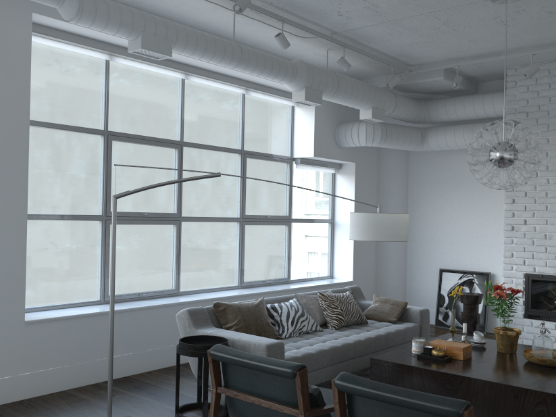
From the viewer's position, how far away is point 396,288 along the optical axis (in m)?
8.39

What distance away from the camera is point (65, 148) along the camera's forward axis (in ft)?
63.4

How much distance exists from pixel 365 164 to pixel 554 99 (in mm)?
2461

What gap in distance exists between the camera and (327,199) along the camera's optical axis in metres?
43.3

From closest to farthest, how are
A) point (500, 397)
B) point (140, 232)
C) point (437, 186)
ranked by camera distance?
point (500, 397) < point (437, 186) < point (140, 232)

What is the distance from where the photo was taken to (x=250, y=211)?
1061 inches

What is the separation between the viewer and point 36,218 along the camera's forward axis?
489 centimetres

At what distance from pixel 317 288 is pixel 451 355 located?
3044 mm

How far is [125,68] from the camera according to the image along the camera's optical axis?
21.8 meters

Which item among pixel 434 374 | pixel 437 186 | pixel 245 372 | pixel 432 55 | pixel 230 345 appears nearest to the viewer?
pixel 245 372

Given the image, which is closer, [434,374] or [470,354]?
[434,374]

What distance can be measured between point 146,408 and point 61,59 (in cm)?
1756

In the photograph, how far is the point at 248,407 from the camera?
10.7ft

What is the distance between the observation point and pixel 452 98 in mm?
7668

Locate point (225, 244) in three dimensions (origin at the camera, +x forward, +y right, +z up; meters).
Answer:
(24.56, -2.17, -1.47)

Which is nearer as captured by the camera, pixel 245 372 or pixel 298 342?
pixel 245 372

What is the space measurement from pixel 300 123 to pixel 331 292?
2.42 metres

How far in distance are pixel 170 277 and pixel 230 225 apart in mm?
3987

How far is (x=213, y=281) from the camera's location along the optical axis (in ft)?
81.2

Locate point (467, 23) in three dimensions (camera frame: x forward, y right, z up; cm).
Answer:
(554, 173, 169)

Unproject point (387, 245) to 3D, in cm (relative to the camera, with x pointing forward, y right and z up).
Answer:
(839, 153, -52)

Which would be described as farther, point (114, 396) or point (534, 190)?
point (534, 190)

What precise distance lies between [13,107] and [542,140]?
548 cm
